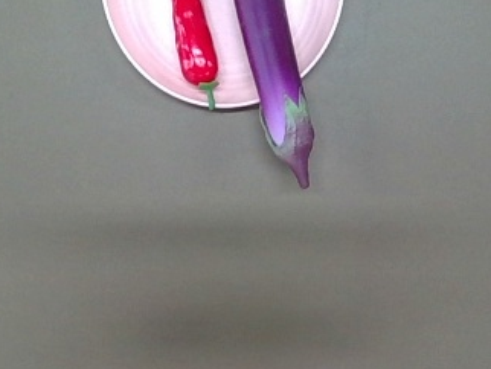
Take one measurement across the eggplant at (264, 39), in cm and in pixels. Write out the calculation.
True size ≈ 3.7 cm
Endpoints: (244, 43), (291, 35)
Apparent size = √((291 − 244)² + (43 − 35)²) = 48 px
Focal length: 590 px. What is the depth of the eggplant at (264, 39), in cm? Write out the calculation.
Depth = focal length × true size ÷ apparent size = 590 × 3.7 ÷ 48 = 45.5 cm
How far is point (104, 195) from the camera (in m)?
0.540
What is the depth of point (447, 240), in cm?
54.9
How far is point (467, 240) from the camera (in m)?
0.549
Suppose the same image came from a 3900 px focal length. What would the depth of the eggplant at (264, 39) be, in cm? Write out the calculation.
Depth = focal length × true size ÷ apparent size = 3900 × 3.7 ÷ 48 = 300.6 cm
